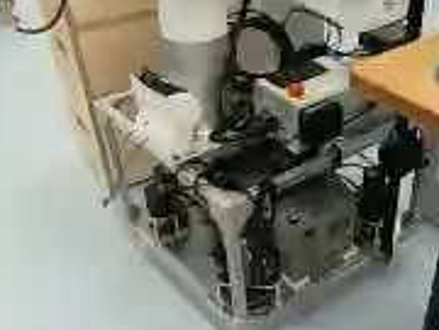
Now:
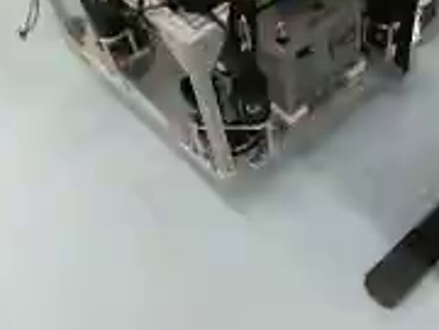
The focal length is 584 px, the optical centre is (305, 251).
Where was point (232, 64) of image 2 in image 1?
[254, 241]
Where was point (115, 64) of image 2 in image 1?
[160, 240]
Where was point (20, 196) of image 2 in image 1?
out of view
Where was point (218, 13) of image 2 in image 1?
[250, 191]
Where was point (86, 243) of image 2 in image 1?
out of view
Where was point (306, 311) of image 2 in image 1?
out of view
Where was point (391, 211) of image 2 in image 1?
out of view
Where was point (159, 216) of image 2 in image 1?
out of view
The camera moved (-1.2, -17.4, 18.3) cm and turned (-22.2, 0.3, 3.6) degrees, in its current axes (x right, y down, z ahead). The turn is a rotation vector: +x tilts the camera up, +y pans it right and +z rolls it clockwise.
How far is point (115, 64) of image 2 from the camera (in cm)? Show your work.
In image 1: (160, 240)
Lens distortion: small
With the camera's turn undone = (160, 240) rotated by (22.2, -0.3, -3.6) degrees = (136, 10)
Disparity in y = 10 - 64 = -54 px
Pixels from centre = 10 - 251 = -241 px
Depth = (focal length · move down - pixels from centre · move ahead) / disparity = (584 · (-17.4) - (-241) · 18.3) / (-54) = (-10161.6 - (-4410.3)) / (-54) = -5751.3 / (-54) = 106.5 cm
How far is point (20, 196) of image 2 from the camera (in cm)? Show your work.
In image 1: out of view, so can't triangulate
Estimated depth ≈ 105.2 cm
